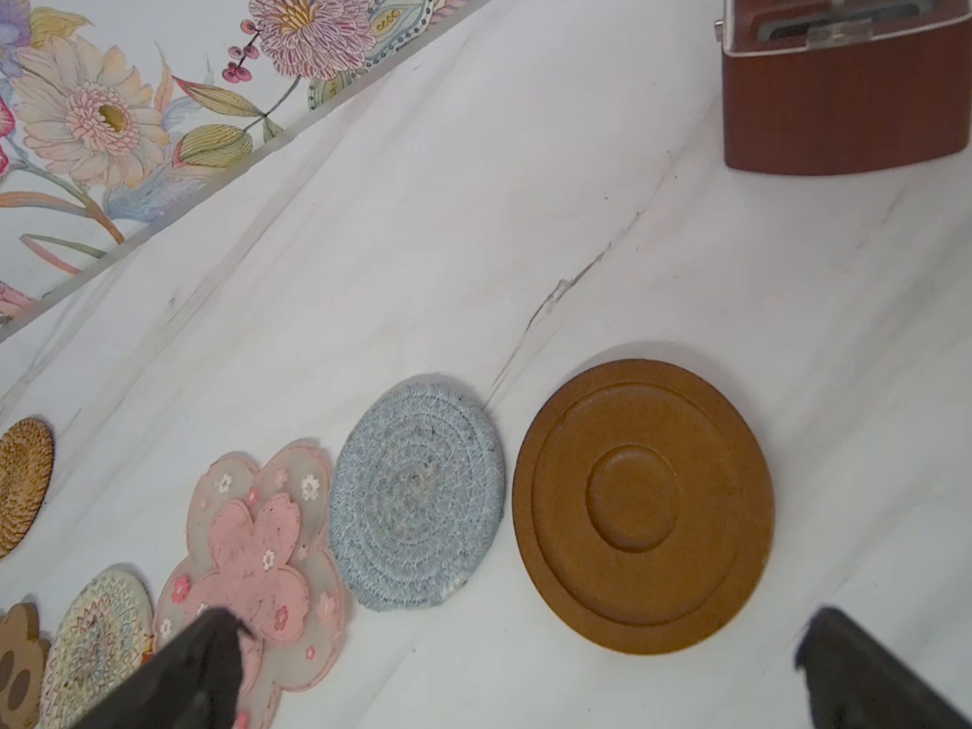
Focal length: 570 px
How much lateral travel brings the tool tip in line with the brown disc at pixel (644, 506) in centimeters? -> right: 5.6 cm
Along the viewing direction, how far away is the brown disc at pixel (644, 506) in centimeters? -> 23.6 cm
